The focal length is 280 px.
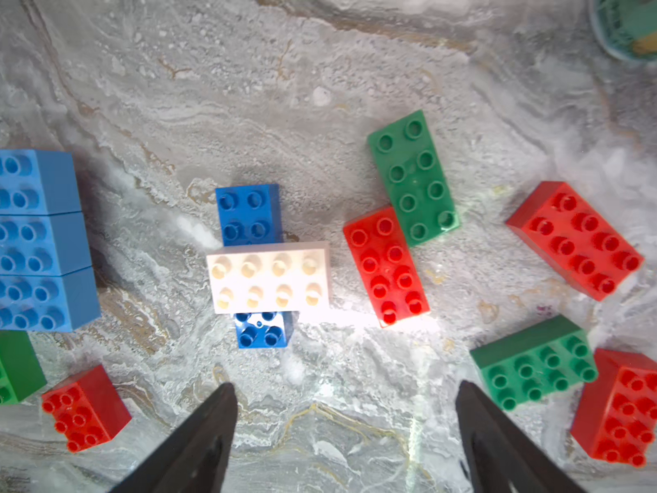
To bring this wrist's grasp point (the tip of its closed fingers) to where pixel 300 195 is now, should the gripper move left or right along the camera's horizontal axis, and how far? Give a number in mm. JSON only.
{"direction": "left", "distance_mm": 23}

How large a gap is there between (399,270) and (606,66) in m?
0.16

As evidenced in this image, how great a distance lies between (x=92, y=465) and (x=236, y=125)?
0.28m

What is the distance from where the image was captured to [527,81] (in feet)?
0.49

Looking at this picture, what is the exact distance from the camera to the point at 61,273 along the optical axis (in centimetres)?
16.3

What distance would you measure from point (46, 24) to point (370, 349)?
276mm

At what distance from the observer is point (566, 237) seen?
0.484 feet

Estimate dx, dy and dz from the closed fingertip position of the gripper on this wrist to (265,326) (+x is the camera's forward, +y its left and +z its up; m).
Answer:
(0.081, 0.045, 0.002)

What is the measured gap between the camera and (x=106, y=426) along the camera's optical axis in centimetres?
21.1

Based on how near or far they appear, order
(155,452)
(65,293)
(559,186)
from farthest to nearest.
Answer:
(65,293) > (559,186) > (155,452)

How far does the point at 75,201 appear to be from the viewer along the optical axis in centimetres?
17.1

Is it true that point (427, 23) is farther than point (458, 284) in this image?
No

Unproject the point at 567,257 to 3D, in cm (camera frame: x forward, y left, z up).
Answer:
(14.7, -13.4, -0.6)

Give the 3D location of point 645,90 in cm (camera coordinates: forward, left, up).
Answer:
(14.3, -17.8, 8.1)

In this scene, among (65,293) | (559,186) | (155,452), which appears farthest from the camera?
(65,293)

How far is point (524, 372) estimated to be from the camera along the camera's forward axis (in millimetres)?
164

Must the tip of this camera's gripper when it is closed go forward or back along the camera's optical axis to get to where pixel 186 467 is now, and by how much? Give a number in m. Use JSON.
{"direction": "back", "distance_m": 0.025}

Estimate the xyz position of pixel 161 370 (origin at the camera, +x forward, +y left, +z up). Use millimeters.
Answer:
(218, 125, -87)

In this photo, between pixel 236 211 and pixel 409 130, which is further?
pixel 236 211

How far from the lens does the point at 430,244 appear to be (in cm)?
17.5

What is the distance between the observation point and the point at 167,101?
17.5 centimetres

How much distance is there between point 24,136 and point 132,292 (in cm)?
11.4

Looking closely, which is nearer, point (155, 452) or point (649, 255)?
point (155, 452)

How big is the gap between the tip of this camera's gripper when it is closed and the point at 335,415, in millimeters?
132

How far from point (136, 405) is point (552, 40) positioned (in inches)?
14.24

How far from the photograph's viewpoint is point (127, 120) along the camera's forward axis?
0.18 metres

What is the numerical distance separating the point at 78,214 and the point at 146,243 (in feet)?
0.12
